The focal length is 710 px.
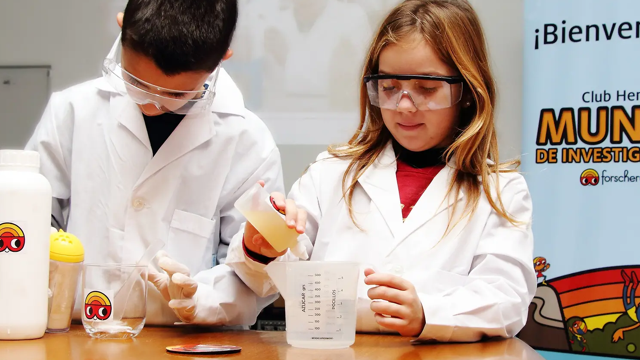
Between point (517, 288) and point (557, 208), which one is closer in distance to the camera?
point (517, 288)

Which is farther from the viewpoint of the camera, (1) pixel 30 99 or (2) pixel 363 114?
(1) pixel 30 99

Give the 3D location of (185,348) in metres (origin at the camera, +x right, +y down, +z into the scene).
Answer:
(-0.20, 0.25, 1.08)

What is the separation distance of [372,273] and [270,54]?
3134 millimetres

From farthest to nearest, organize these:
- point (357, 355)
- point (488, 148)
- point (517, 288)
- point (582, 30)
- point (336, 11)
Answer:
point (336, 11)
point (582, 30)
point (488, 148)
point (517, 288)
point (357, 355)

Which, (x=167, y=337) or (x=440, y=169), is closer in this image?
(x=167, y=337)

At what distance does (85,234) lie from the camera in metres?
1.68

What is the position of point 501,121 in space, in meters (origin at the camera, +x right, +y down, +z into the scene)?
(1.03, -0.33, 4.01)

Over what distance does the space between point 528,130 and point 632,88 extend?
51cm

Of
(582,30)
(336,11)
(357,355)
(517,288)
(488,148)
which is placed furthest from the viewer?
(336,11)

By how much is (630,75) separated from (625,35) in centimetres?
19

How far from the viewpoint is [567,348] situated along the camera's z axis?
3399 mm

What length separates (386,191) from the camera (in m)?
1.54

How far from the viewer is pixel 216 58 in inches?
56.6

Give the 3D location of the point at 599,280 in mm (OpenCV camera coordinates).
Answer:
(1327, 476, 3339)

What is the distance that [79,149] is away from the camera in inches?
66.3

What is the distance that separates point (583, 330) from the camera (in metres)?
3.38

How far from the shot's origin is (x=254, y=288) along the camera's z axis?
55.5 inches

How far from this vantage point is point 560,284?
11.2 feet

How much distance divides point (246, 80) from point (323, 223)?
107 inches

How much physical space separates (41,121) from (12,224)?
72 cm

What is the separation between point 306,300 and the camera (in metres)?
1.14

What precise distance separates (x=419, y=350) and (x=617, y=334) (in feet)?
8.33
